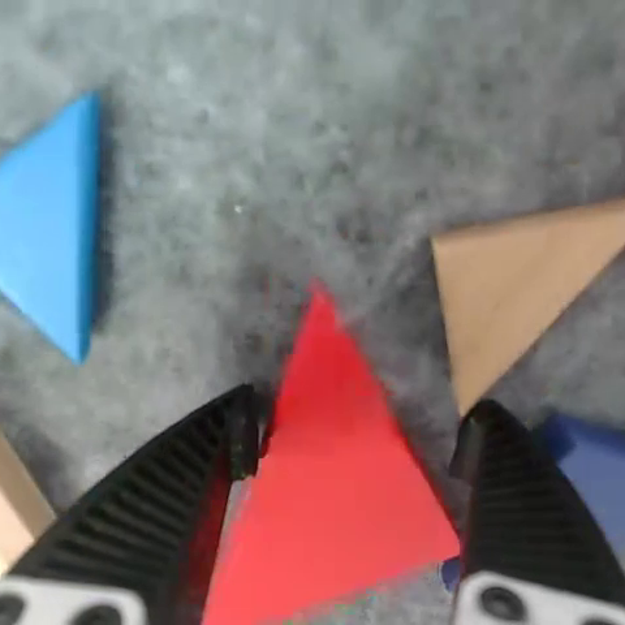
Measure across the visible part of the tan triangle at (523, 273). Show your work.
Actual span ≈ 2.1 cm
Opposite edges: (473, 225), (563, 312)
Span in the image = √((563 − 473)² + (312 − 225)²) = 125 px
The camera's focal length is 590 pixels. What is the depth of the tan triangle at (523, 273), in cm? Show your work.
Distance = focal length × actual span / span in the image = 590 × 2.1 / 125 = 9.9 cm
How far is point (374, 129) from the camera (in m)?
0.096
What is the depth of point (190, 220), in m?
0.103
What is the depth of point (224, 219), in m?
0.103
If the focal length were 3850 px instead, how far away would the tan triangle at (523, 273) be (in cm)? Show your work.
Distance = focal length × actual span / span in the image = 3850 × 2.1 / 125 = 64.7 cm
